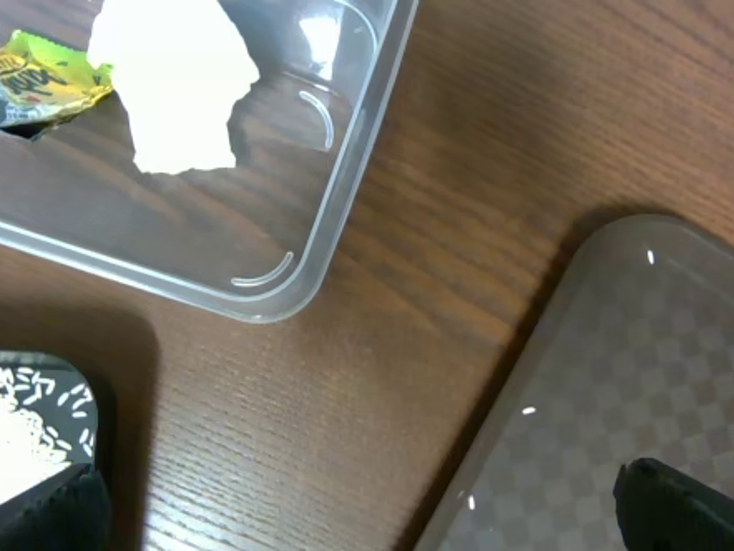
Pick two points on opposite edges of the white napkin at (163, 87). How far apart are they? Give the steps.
Actual size: about 6.0 cm
Endpoints: (115, 87), (249, 87)
Apparent size = 249 - 115 = 134 px
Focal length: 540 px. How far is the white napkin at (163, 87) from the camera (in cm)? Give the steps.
Depth = focal length * actual size / apparent size = 540 * 6.0 / 134 = 24.2 cm
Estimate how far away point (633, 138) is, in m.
0.28
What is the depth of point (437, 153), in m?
0.27
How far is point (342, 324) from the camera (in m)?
0.26
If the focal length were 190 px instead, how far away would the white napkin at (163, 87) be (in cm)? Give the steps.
Depth = focal length * actual size / apparent size = 190 * 6.0 / 134 = 8.5 cm
